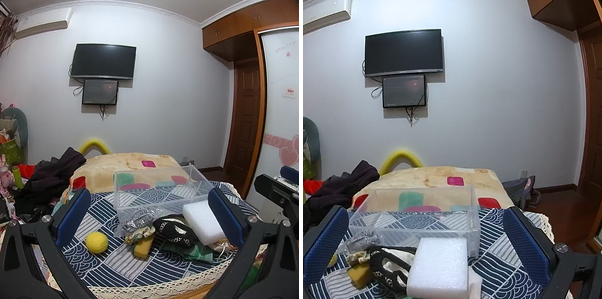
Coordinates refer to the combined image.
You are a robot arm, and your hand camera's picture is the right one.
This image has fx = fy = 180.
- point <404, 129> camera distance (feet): 5.5
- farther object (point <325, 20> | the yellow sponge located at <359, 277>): point <325, 20>
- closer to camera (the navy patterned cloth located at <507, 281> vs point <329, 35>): navy patterned cloth located at <507, 281>
